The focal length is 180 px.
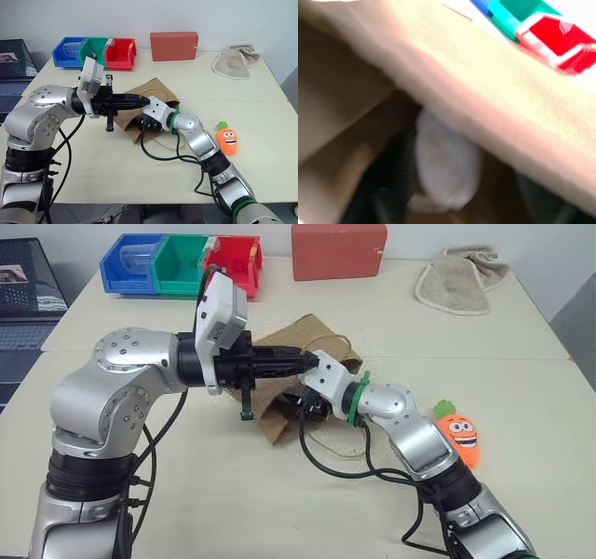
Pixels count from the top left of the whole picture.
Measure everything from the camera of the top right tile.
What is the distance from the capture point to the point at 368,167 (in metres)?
0.068

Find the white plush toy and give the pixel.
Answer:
(447,168)
